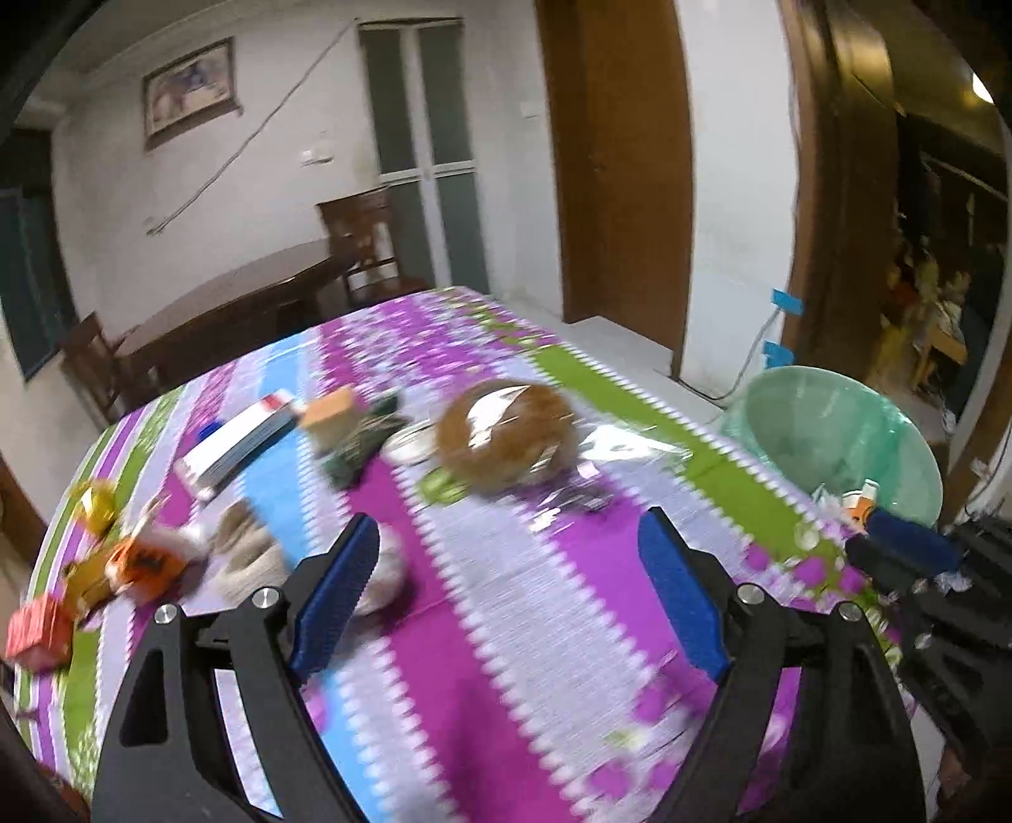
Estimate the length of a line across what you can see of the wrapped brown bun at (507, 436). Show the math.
Physical size ≈ 9.2 cm
Endpoints: (435, 447), (576, 427)
Size in pixels = √((576 - 435)² + (447 - 427)²) = 142 px
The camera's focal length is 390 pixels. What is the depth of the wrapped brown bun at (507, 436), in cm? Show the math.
Depth = focal length × physical size / size in pixels = 390 × 9.2 / 142 = 25.3 cm
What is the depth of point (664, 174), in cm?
141.1
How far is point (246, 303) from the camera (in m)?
0.933
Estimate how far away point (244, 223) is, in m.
1.581
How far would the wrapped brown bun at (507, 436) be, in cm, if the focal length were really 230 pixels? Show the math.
Depth = focal length × physical size / size in pixels = 230 × 9.2 / 142 = 14.9 cm
